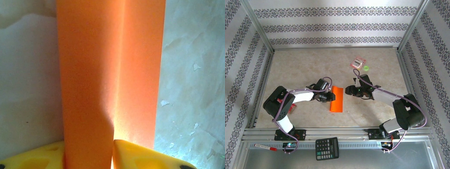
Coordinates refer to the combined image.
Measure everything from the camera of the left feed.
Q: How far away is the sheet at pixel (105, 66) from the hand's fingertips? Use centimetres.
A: 5
